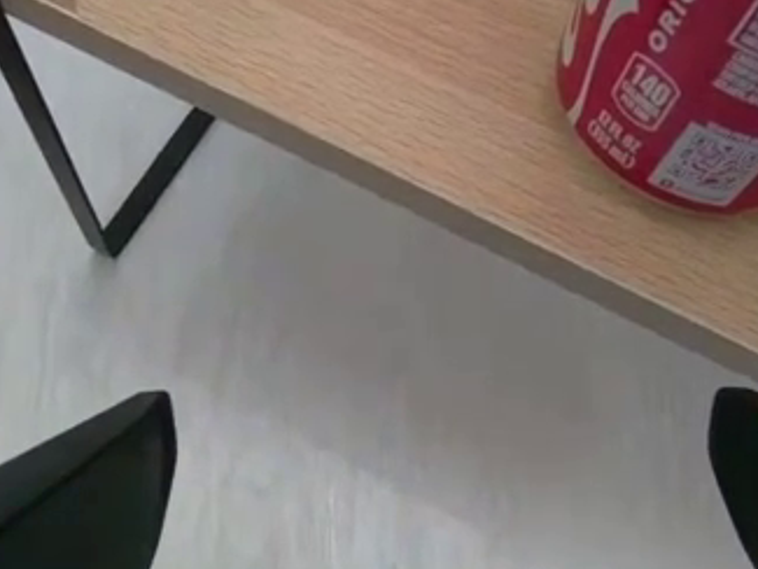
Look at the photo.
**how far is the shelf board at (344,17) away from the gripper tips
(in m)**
0.114 m.

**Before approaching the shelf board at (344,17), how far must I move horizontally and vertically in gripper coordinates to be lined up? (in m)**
0.019 m left; 0.058 m up.

